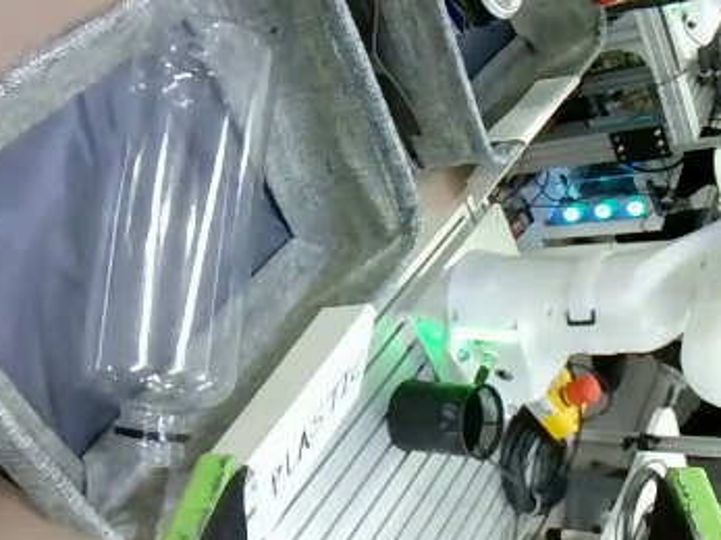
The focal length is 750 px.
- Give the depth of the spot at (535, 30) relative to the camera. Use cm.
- Seen from the camera, the spot at (535, 30) lies at a depth of 74.4 centimetres.
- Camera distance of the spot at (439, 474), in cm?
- The spot at (439, 474) appears at a camera distance of 88.3 centimetres.
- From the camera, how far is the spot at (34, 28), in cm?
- Measured from the camera, the spot at (34, 28) is 37.9 centimetres away.
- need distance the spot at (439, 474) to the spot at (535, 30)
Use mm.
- The spot at (439, 474) and the spot at (535, 30) sit about 524 millimetres from each other.
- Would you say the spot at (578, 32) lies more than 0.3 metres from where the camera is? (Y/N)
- Y
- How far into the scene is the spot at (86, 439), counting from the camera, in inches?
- Seen from the camera, the spot at (86, 439) lies at a depth of 15.3 inches.
